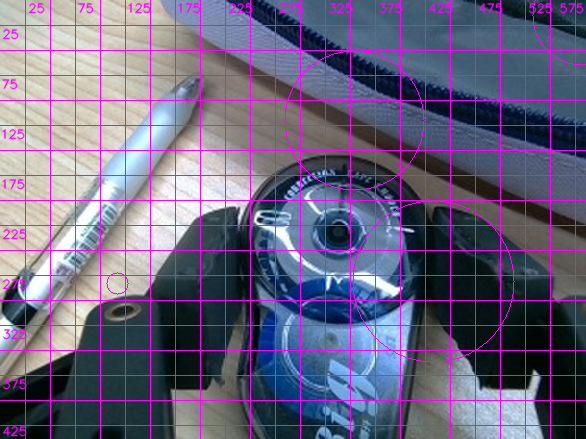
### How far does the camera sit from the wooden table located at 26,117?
14.4 centimeters

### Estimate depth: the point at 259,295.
8.3 centimeters

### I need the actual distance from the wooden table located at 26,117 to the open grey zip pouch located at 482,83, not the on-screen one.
16.2 centimeters

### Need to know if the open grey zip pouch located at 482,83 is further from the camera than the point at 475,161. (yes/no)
yes

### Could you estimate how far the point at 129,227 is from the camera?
11.9 centimeters

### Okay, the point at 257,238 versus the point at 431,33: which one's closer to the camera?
the point at 257,238

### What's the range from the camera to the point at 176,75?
15.3 centimeters

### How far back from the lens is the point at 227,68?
15.4 centimeters

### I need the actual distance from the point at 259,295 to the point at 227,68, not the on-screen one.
10.4 centimeters

